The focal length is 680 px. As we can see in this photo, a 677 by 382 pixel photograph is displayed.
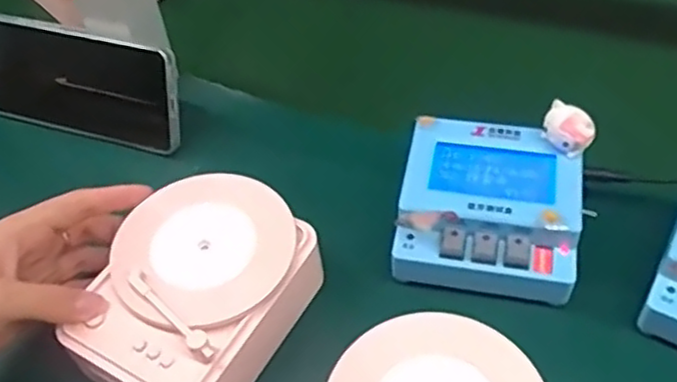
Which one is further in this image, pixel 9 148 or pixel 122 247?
pixel 9 148

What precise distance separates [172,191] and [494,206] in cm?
18.8

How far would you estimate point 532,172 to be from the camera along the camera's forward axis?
15.84 inches

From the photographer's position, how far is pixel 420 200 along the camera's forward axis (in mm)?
394

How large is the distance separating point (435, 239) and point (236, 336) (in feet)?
0.410

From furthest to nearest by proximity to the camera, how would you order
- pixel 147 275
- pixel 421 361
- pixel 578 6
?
pixel 578 6
pixel 147 275
pixel 421 361

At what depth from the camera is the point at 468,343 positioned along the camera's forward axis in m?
0.328

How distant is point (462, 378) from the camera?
31.8 cm

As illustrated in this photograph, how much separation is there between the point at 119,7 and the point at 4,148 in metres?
0.926

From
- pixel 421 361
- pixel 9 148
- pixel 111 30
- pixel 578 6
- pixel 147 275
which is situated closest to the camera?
pixel 421 361

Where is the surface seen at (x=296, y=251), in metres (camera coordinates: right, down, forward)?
(-0.023, 0.033, 0.374)

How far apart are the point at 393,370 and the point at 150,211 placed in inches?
6.75

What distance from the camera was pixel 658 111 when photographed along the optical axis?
19.84 inches

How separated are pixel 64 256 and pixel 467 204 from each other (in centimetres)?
24.0

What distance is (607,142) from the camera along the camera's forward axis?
0.486 meters

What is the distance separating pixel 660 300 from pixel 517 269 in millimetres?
74

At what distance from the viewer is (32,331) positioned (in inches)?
15.73

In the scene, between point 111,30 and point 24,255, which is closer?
point 24,255

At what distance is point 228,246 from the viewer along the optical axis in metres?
0.381

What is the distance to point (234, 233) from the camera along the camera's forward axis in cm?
38.6

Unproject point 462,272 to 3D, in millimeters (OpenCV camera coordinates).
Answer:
(70, 46, 386)

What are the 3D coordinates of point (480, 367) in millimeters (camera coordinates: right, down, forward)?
(67, 83, 321)

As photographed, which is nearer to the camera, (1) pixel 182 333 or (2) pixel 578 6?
(1) pixel 182 333
